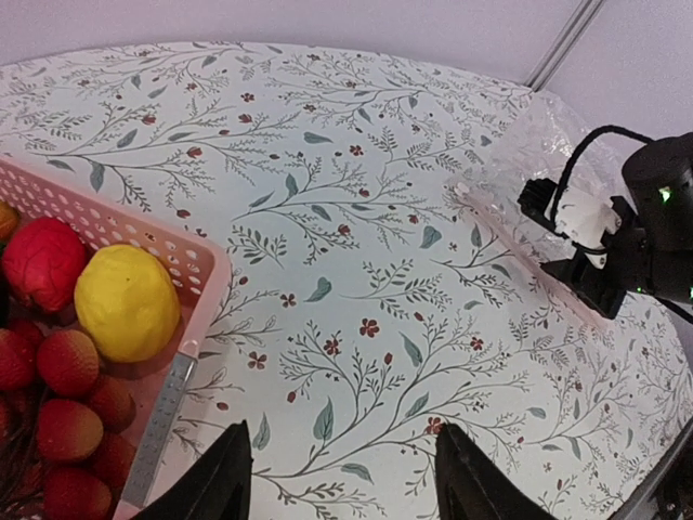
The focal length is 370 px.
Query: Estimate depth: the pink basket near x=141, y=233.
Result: Close to 202 mm.
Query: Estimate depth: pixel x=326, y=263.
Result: Close to 312 mm.
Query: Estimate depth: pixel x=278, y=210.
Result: Close to 326 mm.
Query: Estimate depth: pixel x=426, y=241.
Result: Close to 357 mm.
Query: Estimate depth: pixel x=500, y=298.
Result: Close to 349 mm.
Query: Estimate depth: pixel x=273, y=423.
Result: Close to 235 mm.
